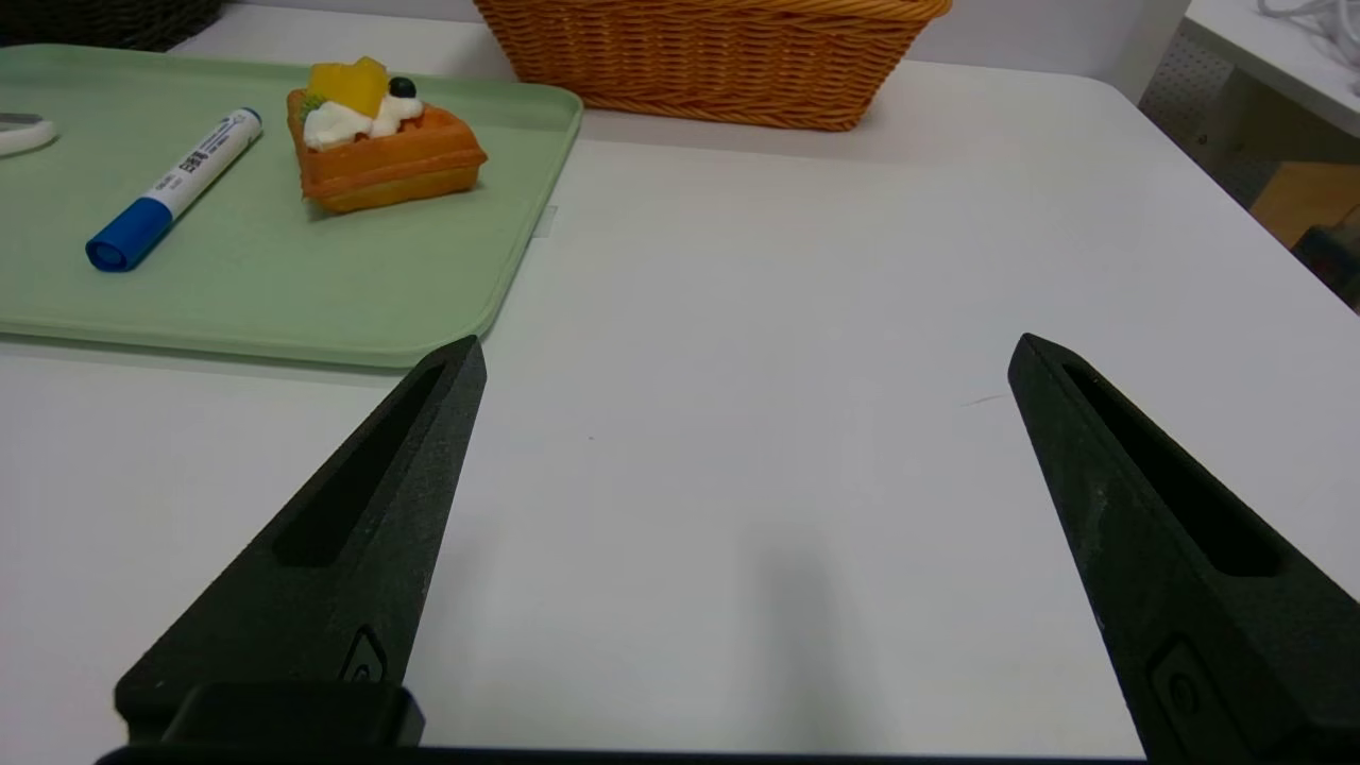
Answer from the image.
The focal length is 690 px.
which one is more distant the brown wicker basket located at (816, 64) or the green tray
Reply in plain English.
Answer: That's the brown wicker basket.
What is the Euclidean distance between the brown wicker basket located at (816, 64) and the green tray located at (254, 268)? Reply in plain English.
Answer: About 319 millimeters.
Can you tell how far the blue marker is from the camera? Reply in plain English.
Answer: Its depth is about 292 millimeters.
